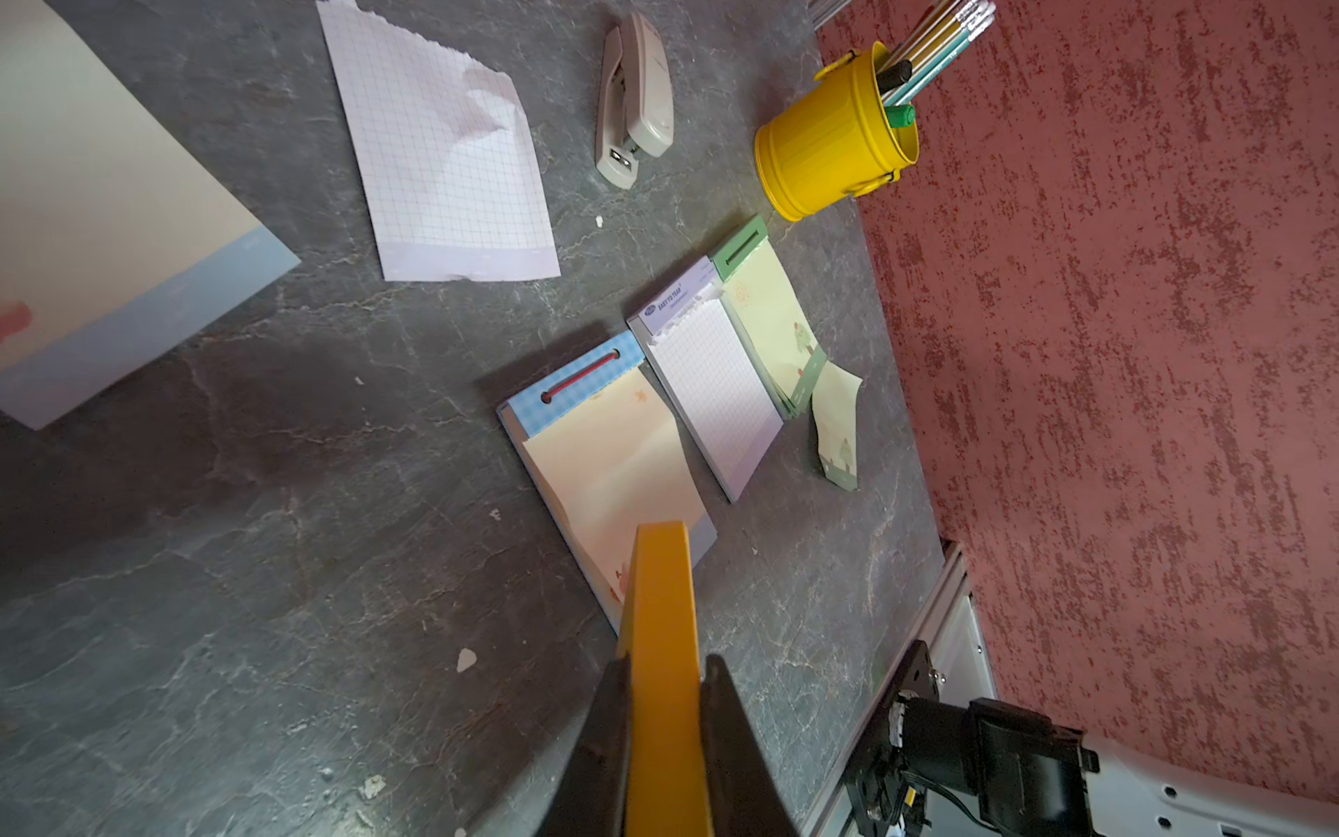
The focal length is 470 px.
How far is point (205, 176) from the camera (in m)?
0.172
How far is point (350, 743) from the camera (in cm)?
17.6
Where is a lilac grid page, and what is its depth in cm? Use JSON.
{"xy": [439, 129], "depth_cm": 23.1}
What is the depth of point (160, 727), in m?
0.145
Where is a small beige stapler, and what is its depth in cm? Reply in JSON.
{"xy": [634, 126], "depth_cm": 28.2}
